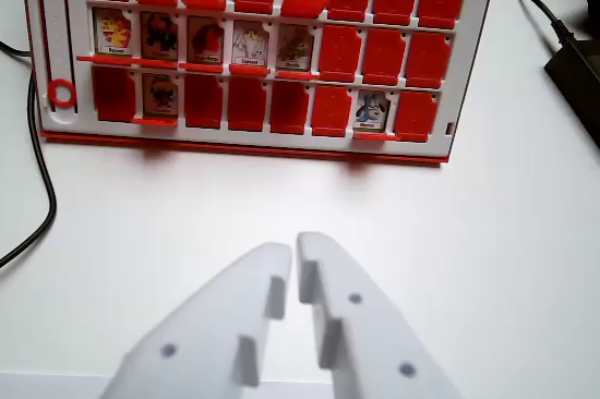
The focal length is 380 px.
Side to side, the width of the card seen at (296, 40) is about 2.4 cm.
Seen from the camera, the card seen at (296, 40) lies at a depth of 26.3 cm.
